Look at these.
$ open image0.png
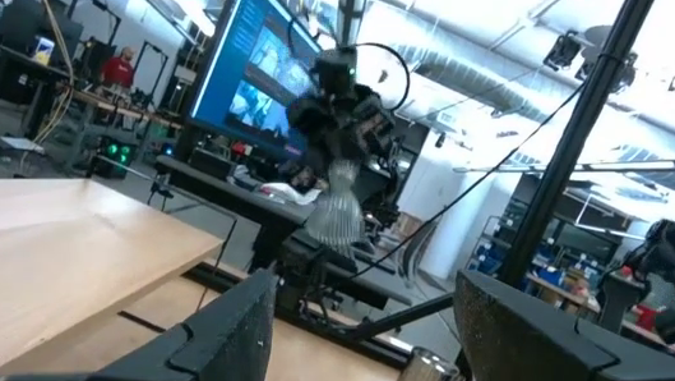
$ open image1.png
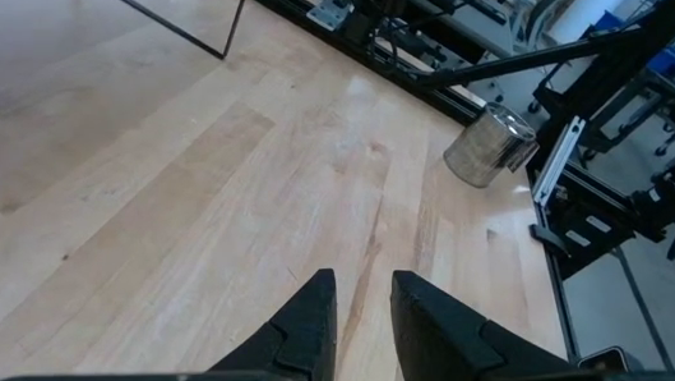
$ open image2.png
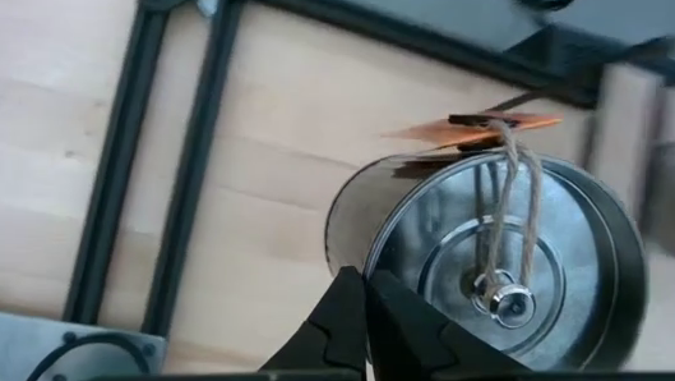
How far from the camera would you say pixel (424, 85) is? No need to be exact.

0.4 metres

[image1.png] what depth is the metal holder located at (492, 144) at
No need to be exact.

0.5 metres

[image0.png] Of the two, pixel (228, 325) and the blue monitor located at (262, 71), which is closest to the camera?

pixel (228, 325)

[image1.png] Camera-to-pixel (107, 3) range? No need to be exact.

0.5 metres

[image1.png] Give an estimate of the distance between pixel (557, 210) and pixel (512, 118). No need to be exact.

0.3 metres

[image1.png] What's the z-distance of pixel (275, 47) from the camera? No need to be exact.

0.6 metres

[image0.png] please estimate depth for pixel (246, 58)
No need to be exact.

1.2 metres

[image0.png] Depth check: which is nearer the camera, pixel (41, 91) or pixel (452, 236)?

pixel (41, 91)

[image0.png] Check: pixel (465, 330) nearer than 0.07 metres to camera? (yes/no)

no

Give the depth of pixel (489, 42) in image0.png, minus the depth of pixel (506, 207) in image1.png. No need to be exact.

3.8 metres

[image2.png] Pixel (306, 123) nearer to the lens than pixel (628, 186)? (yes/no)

no

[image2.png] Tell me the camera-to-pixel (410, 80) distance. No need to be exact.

0.4 metres

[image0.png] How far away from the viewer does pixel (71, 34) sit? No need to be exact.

3.8 metres

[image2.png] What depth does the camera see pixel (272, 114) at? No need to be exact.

0.4 metres

